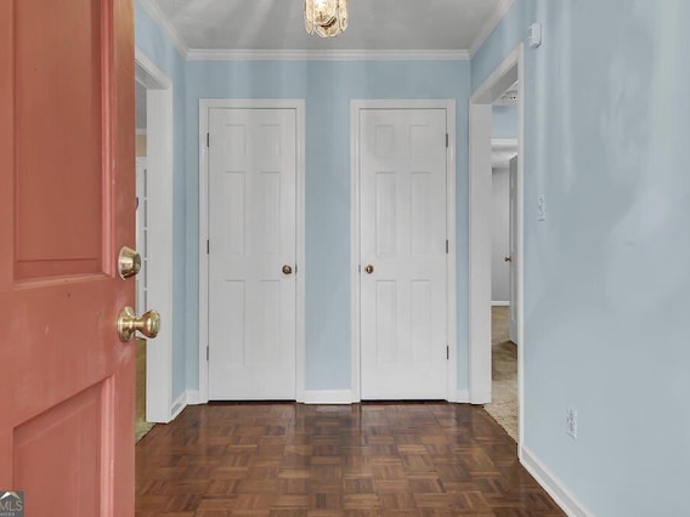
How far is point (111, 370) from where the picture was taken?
0.86 metres

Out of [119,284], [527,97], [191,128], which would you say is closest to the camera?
[119,284]

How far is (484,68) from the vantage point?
3392 mm

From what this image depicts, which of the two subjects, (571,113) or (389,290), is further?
(389,290)

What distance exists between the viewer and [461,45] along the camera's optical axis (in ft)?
11.7

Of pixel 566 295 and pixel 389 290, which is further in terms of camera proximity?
pixel 389 290

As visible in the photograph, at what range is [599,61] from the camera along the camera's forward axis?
1.94 m

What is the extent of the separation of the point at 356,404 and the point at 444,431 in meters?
0.72

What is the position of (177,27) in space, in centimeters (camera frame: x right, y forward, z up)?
(-103, 324, 143)

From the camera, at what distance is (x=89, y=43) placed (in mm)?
815

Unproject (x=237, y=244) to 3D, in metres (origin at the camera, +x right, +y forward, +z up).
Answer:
(-0.75, 3.67, 0.10)

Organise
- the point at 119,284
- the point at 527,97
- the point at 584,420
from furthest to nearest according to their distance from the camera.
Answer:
the point at 527,97 > the point at 584,420 > the point at 119,284

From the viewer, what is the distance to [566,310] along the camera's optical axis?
2.20 metres

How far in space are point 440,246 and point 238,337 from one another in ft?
5.10

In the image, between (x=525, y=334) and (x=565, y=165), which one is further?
(x=525, y=334)

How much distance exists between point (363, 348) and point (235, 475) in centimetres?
143

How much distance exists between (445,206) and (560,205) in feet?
4.90

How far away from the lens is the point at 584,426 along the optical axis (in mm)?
2053

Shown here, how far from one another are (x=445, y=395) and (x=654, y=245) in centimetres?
236

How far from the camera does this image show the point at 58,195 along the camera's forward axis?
28.4 inches

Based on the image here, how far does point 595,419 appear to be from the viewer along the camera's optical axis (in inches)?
77.6

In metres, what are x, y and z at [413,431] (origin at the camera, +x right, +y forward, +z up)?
(0.41, 3.14, -1.03)

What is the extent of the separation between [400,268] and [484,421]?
1.14 m
